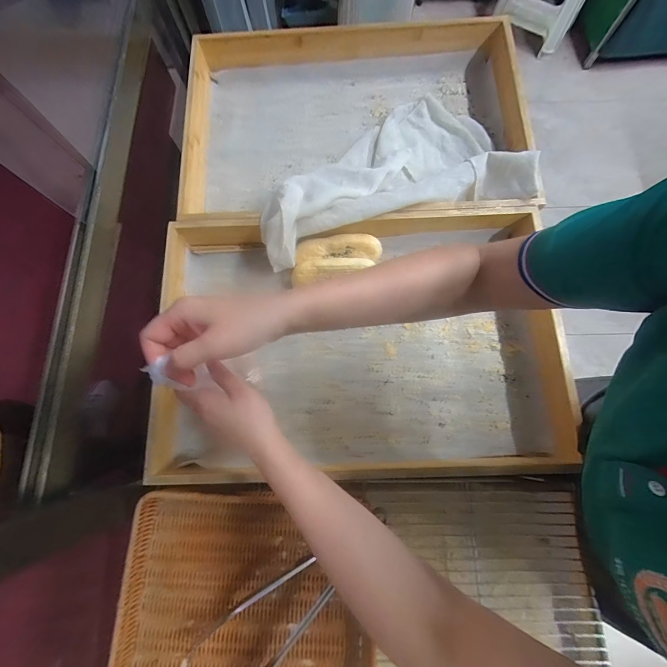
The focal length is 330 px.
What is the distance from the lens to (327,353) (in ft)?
1.846

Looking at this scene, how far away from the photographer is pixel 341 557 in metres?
0.280

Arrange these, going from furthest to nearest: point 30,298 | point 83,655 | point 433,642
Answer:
point 30,298 > point 83,655 > point 433,642

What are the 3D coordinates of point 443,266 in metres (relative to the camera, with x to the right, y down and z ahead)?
(0.106, -0.064, 0.316)

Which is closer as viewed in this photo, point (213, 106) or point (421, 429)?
point (421, 429)

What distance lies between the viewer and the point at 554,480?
46.9 centimetres

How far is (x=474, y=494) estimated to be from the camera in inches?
18.61

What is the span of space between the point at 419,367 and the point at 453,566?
282mm

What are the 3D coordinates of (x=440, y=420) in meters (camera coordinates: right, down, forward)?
(0.172, 0.139, 0.529)

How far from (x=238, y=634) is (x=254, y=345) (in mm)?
408

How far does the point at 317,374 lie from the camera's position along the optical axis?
55.7 centimetres

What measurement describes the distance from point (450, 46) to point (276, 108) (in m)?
0.376

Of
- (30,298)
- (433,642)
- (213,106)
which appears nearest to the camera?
(433,642)

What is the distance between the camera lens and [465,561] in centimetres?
45.2

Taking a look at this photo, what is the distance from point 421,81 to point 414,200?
1.189ft

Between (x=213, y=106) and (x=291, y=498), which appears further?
(x=213, y=106)

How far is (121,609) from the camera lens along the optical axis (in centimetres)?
39.7

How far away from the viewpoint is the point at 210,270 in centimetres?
60.7

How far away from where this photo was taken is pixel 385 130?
2.115 ft

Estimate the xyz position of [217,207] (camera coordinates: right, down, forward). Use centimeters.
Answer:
(-22.4, -24.4, 63.8)

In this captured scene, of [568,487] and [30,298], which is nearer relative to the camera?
[568,487]

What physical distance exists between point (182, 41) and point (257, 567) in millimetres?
1000

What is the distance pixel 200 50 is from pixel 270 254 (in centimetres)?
49.5
